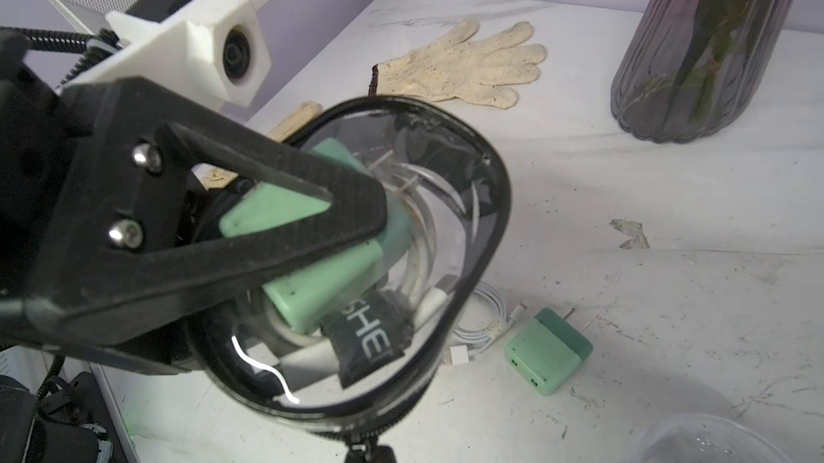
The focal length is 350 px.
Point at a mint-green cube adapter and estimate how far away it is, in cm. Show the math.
Pixel: (549, 348)
Opposite edges: (523, 376), (571, 325)
Apparent size = sqrt((571 - 523)^2 + (376 - 325)^2) = 70 px
Physical size: about 4.9 cm
Depth = focal length * physical size / apparent size = 350 * 4.9 / 70 = 24.5 cm
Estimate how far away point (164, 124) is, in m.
0.094
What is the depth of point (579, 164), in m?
0.347
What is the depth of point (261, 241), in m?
0.087
